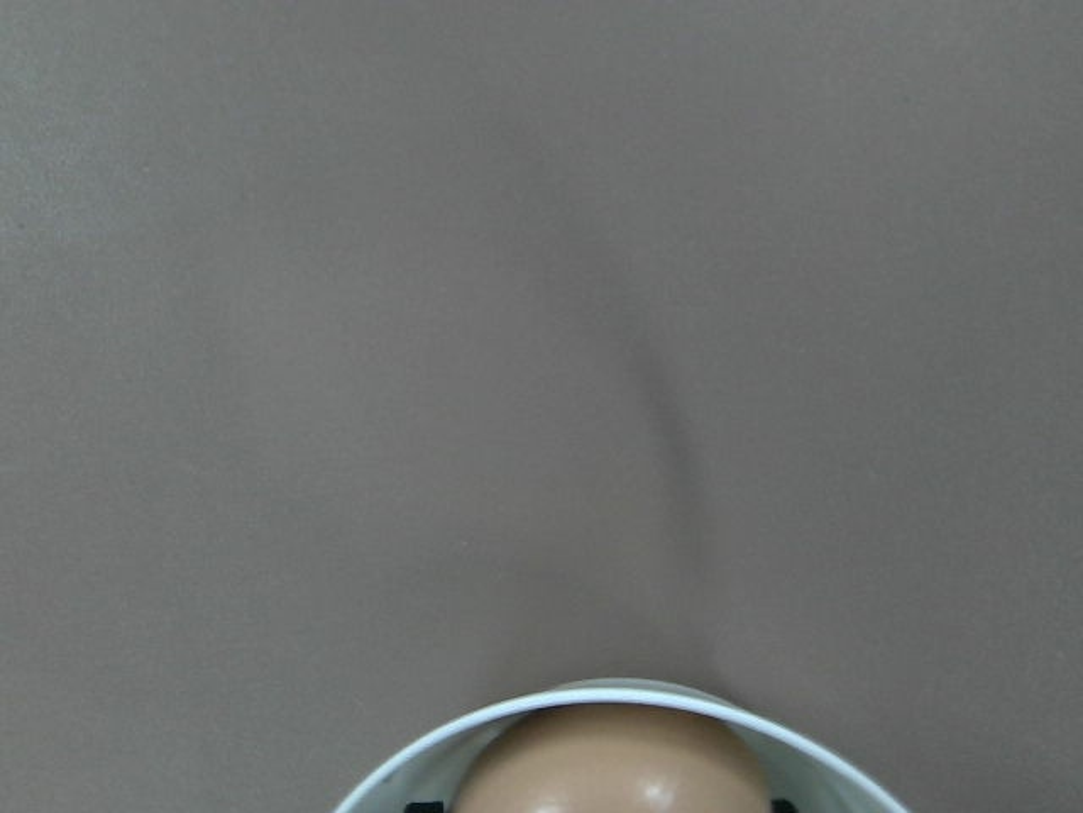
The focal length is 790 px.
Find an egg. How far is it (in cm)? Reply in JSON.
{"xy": [596, 757], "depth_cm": 13.5}
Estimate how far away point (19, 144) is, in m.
0.186
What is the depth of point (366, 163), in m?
0.175
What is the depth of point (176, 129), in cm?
18.1
